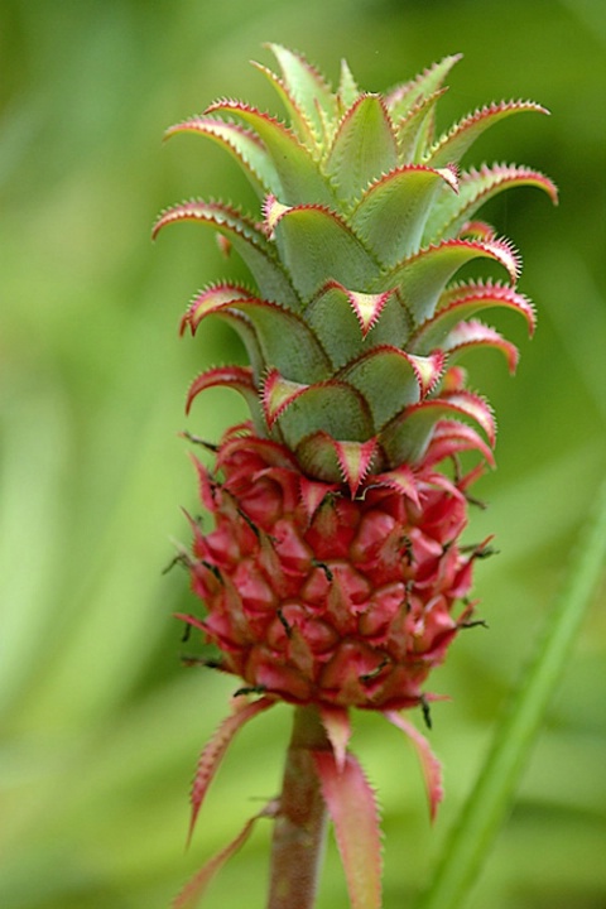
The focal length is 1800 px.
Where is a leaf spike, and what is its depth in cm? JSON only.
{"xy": [475, 129], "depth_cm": 34.4}
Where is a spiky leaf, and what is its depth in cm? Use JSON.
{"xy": [361, 148], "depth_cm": 34.2}
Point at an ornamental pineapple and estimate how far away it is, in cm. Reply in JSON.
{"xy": [350, 392], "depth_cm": 34.6}
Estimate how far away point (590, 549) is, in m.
0.387
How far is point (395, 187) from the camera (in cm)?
33.8
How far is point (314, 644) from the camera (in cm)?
34.7
